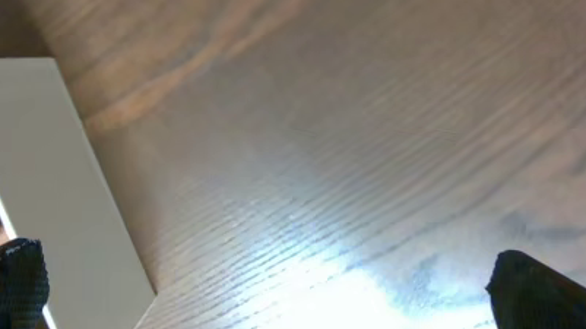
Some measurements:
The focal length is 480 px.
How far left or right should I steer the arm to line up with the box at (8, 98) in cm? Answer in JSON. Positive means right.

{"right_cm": -14.4}

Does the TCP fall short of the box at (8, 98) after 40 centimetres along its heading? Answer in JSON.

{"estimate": false}

